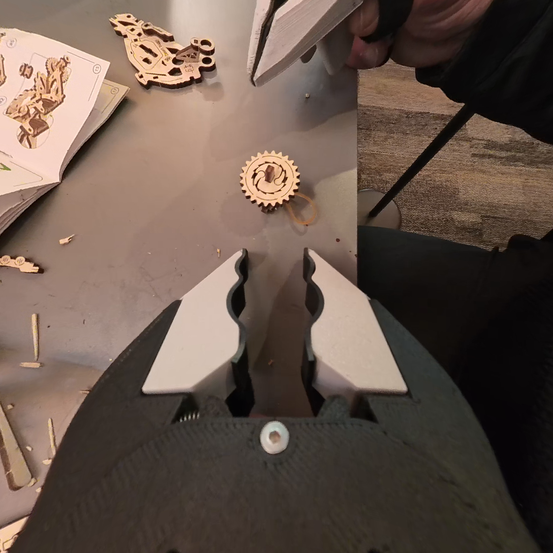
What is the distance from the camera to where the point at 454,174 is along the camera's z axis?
0.999 metres

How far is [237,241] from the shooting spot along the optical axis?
15.8cm

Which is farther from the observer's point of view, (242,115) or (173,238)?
(242,115)

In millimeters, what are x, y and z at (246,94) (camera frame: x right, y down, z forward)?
(-24, -147, 187)

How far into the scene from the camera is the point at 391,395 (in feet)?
0.201

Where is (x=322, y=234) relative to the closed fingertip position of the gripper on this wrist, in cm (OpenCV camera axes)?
(3.2, -1.4, 1.0)

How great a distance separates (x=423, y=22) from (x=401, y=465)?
0.248 metres

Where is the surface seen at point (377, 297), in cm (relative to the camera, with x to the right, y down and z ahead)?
(8.4, 1.8, 19.3)

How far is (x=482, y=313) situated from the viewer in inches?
6.85

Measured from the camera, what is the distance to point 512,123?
0.216 metres

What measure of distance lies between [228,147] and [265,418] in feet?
0.596

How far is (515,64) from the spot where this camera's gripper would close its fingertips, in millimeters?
222

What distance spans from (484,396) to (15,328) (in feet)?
0.952

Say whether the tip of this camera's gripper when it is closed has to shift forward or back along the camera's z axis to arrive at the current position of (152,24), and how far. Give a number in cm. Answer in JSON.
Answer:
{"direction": "forward", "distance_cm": 4.9}

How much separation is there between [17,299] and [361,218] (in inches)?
36.08

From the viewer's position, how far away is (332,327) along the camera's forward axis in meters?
0.081

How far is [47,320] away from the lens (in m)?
0.140

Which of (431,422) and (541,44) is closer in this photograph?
(431,422)

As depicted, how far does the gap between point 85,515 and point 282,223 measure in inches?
5.91

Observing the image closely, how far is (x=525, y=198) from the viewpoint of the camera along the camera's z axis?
98.9 cm

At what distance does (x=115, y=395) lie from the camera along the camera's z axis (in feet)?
0.199

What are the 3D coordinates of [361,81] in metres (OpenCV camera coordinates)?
(0.402, -0.924, 1.097)

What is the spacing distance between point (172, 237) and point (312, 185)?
0.347 ft

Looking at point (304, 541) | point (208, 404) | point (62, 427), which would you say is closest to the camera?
point (304, 541)

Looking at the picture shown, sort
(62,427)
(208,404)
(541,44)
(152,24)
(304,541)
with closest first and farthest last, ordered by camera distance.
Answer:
(304,541) < (208,404) < (62,427) < (541,44) < (152,24)

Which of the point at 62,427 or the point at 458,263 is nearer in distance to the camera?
the point at 62,427

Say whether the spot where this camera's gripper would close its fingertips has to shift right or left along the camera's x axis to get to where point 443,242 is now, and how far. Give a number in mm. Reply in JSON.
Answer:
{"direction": "right", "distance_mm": 169}
